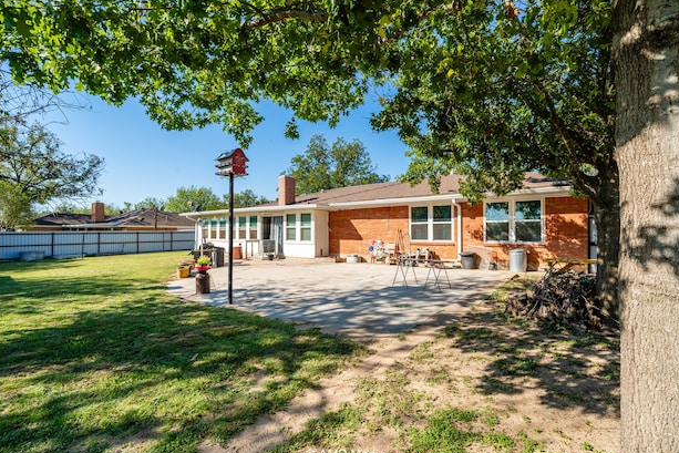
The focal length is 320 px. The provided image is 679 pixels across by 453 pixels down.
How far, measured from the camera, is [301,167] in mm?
43298

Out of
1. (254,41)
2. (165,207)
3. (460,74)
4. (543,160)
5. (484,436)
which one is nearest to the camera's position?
(484,436)

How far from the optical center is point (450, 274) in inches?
446

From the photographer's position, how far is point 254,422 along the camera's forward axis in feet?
9.03

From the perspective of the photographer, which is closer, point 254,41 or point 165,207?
point 254,41

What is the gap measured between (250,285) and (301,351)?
19.0ft

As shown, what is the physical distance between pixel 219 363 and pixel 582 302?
19.0 ft

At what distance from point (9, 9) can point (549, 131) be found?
310 inches

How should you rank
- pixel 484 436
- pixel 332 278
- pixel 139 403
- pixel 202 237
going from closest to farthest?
pixel 484 436 → pixel 139 403 → pixel 332 278 → pixel 202 237

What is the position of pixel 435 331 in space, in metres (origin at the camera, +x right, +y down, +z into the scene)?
(1.53, 1.67, 5.08)

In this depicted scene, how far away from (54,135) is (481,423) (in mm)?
27325

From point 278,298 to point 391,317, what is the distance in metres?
3.07

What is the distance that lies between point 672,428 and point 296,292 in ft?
24.5

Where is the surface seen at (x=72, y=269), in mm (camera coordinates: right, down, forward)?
(-11933, 1931, 14658)

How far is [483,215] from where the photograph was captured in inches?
502

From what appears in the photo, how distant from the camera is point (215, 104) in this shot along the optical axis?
6.13 m

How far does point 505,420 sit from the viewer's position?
271 centimetres

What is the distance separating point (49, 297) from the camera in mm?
8316

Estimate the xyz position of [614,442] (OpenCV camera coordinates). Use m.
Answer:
(2.07, 1.62, 2.39)

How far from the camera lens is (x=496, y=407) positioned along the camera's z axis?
2916 mm

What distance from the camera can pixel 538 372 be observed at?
3.57 metres

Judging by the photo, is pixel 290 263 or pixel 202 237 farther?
pixel 202 237
